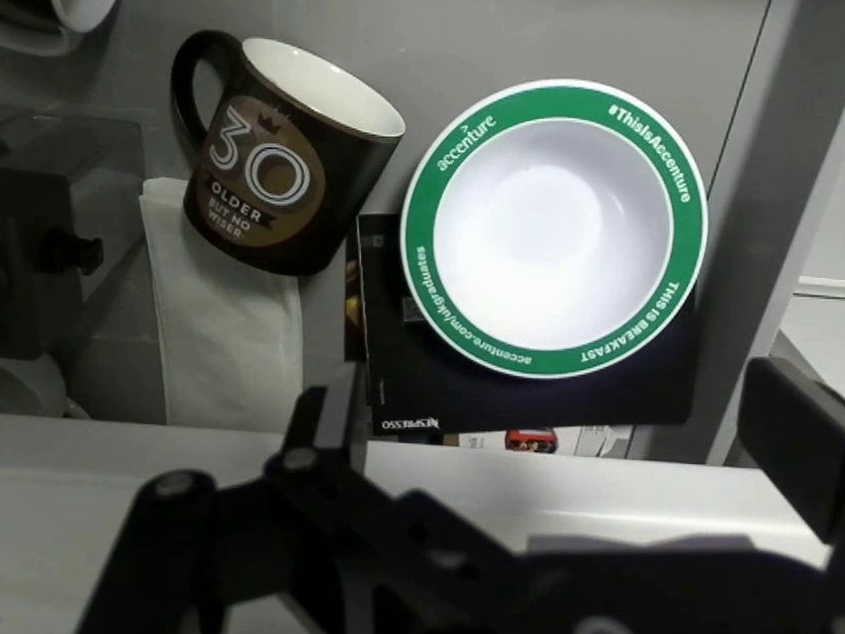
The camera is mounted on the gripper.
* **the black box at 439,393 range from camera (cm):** 45
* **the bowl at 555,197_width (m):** 0.16
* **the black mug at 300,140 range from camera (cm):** 32
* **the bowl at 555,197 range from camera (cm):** 40
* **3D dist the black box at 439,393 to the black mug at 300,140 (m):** 0.21
